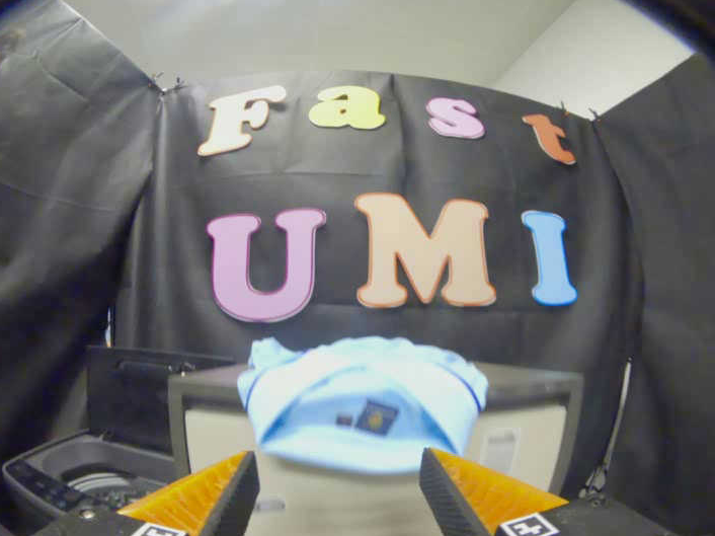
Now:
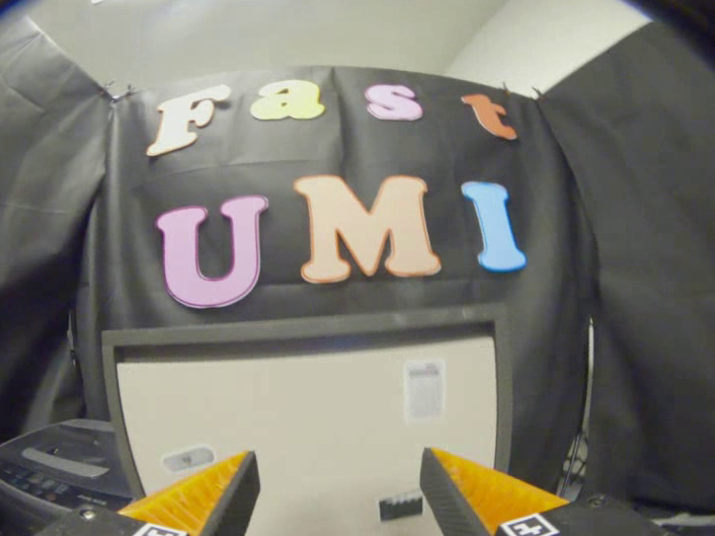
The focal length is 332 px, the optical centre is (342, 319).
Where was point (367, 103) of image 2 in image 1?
[428, 117]
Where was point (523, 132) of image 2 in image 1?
[581, 157]
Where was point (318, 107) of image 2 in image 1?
[379, 118]
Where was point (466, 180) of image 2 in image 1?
[526, 208]
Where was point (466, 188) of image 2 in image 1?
[526, 217]
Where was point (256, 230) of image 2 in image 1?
[312, 246]
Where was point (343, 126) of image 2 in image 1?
[405, 140]
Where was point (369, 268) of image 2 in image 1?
[425, 295]
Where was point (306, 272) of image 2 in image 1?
[362, 295]
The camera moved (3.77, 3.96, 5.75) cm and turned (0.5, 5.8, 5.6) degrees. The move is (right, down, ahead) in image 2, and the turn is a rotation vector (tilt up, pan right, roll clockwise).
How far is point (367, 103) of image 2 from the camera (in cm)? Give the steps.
Match in image 1: (428, 117)
Lens distortion: too large to triangulate
Depth by eye: about 72.7 cm
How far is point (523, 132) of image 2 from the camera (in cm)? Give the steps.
Match in image 1: (581, 157)
Lens distortion: too large to triangulate
Depth by eye: about 79.0 cm
